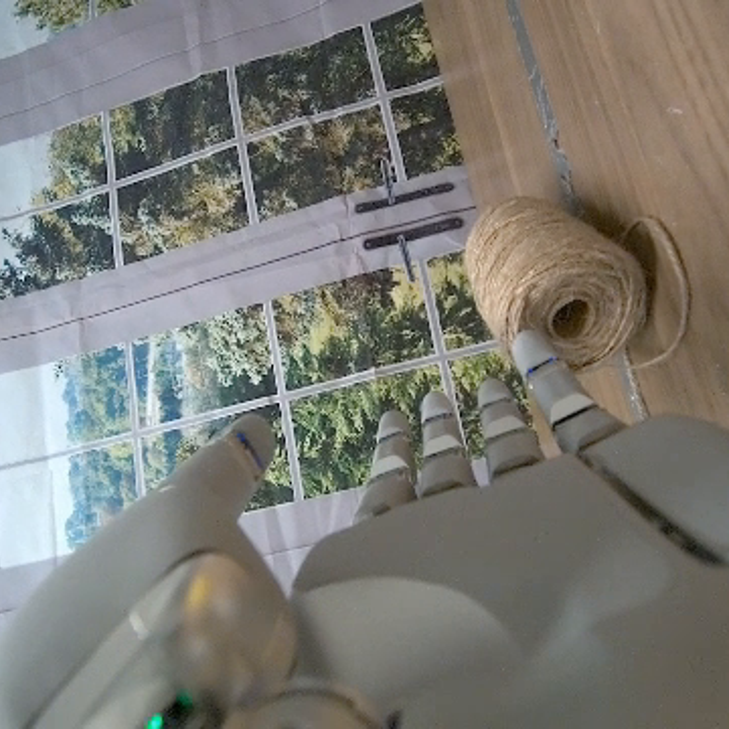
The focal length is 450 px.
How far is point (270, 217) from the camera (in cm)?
59.2
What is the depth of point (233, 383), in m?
0.568
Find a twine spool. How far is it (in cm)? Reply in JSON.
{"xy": [557, 280], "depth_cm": 20.3}
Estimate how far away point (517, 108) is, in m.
0.339
